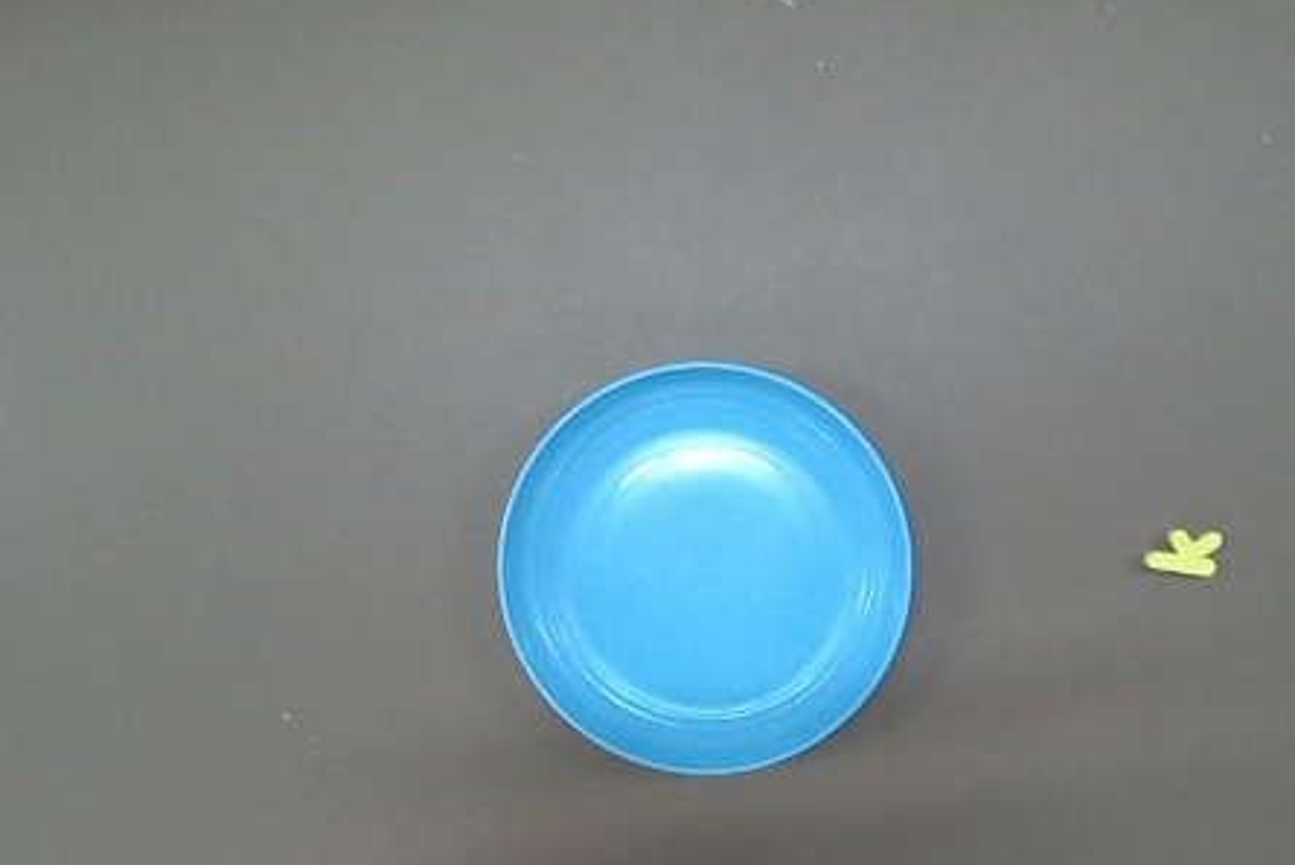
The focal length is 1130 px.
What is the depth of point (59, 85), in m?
0.55
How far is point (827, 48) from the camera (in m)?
0.53
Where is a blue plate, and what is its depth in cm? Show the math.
Location: (702, 546)
Edge pixels: (613, 385), (797, 752)
Size in pixels = √((797 − 613)² + (752 − 385)²) = 411 px
True size ≈ 19.6 cm
Depth = focal length × true size ÷ size in pixels = 1130 × 19.6 ÷ 411 = 53.9 cm
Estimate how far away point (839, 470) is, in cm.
54.0
